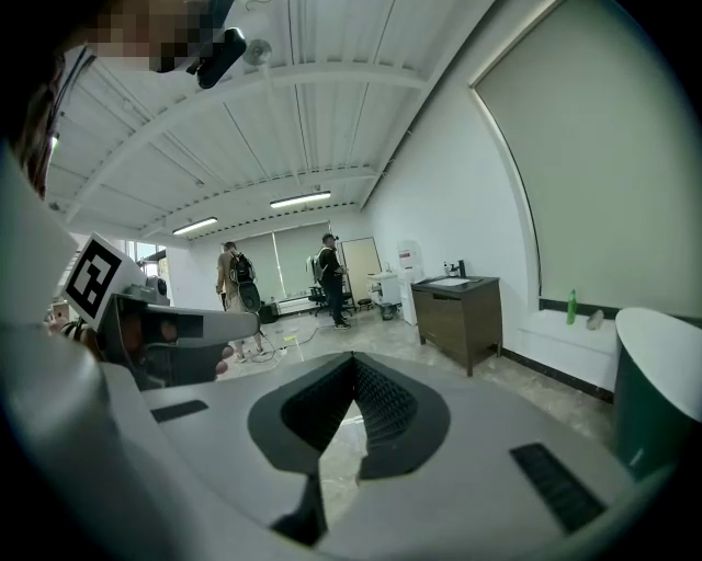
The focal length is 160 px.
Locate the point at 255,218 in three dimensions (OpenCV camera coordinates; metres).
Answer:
(-2.517, -1.425, 3.688)

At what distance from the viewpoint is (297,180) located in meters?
2.441

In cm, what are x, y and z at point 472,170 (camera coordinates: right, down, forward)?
(93.1, -82.4, 100.1)

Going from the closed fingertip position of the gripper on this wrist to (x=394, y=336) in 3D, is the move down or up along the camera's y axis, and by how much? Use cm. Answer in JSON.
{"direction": "down", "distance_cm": 78.3}

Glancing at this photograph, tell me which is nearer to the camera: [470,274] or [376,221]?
[470,274]

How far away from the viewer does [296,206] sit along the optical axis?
3682mm

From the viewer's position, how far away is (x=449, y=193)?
1.336 meters

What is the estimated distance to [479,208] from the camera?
41.71 inches

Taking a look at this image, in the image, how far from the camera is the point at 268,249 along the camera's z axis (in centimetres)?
404.9

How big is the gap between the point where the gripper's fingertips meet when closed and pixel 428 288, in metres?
1.400

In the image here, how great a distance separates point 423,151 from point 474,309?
5.423 feet

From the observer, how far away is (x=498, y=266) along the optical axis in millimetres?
1018

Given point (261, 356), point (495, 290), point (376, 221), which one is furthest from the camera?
point (376, 221)

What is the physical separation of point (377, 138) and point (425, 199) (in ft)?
3.837

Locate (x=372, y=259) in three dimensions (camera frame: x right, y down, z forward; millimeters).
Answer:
(442, -376, 3945)

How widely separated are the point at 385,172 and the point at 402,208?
0.786 m

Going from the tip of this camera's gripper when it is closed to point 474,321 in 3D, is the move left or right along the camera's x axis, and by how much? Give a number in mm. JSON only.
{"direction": "right", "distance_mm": 842}

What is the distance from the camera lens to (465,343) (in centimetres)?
96.3

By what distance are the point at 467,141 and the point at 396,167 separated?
1324 mm

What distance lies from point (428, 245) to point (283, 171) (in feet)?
8.204

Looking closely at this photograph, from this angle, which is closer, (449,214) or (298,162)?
(449,214)

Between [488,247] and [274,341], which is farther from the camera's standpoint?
[274,341]

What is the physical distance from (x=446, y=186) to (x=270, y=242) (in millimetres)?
4122

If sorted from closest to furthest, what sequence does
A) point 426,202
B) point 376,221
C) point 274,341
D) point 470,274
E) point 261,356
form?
point 470,274
point 426,202
point 261,356
point 274,341
point 376,221

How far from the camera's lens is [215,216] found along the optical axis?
113.26 inches

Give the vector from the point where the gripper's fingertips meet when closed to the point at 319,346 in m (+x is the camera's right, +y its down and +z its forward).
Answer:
(-0.483, 0.978, 2.094)

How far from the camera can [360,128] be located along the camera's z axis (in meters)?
1.680
